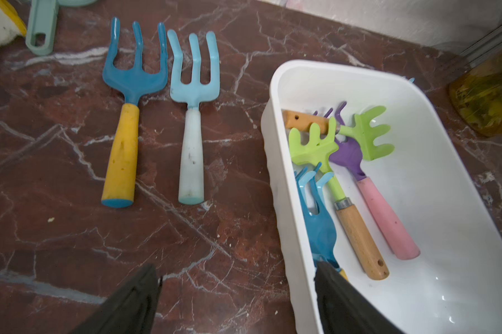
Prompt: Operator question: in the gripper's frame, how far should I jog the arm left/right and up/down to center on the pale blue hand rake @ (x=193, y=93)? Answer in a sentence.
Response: Shift 2.1 inches left and 2.3 inches up.

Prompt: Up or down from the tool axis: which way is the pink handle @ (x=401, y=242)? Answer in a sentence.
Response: It's down.

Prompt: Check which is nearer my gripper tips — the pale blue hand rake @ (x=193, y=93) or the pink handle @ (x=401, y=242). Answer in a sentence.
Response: The pale blue hand rake, it's closer.

